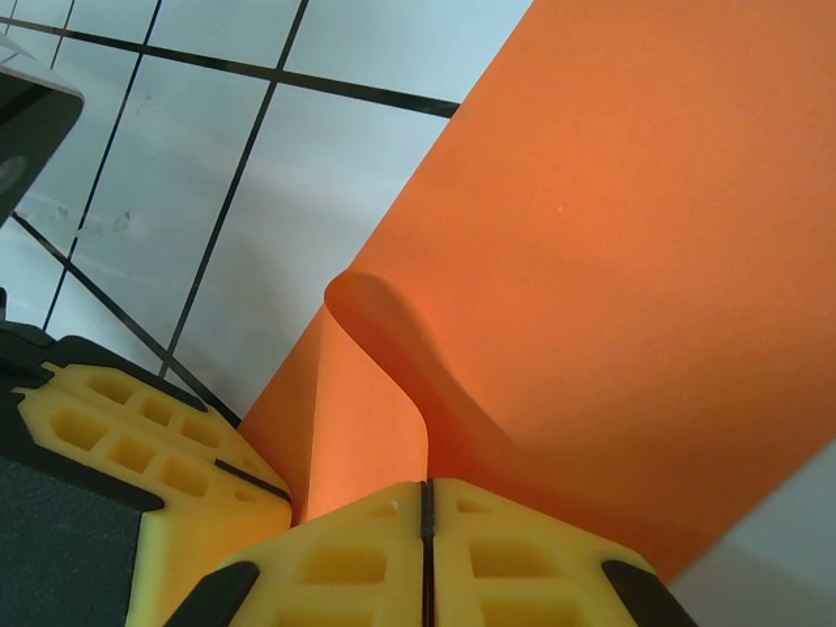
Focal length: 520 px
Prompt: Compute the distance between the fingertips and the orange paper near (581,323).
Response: 4.5 centimeters

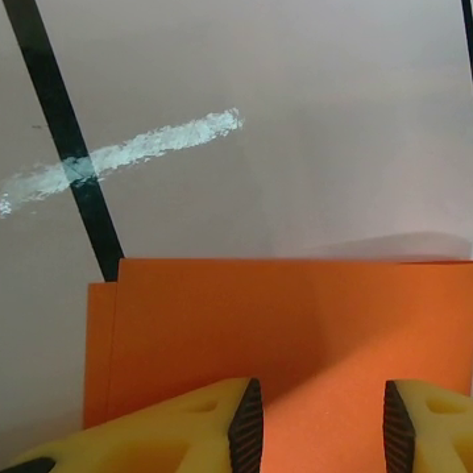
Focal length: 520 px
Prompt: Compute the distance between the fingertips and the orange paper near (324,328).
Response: 1.5 centimeters

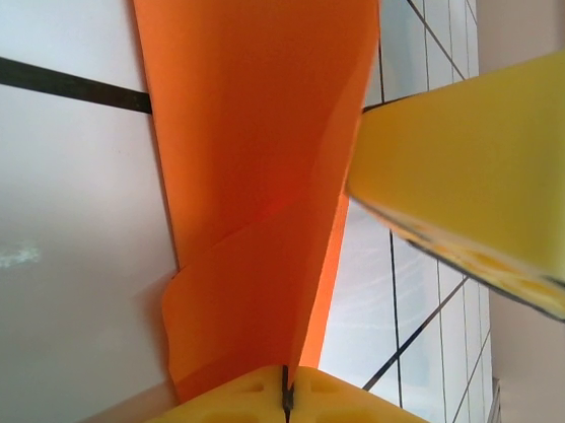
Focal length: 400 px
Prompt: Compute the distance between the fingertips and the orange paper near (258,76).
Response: 7.1 centimeters

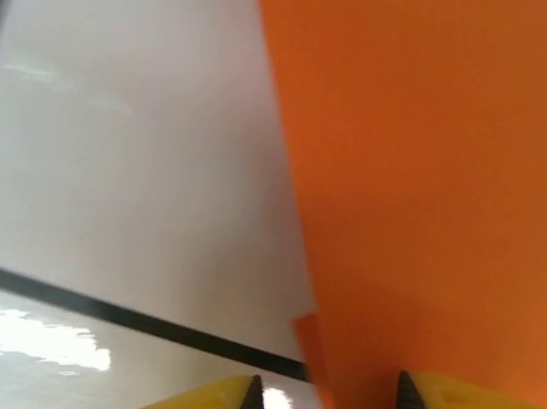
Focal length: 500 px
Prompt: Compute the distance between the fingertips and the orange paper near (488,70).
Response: 7.0 centimeters

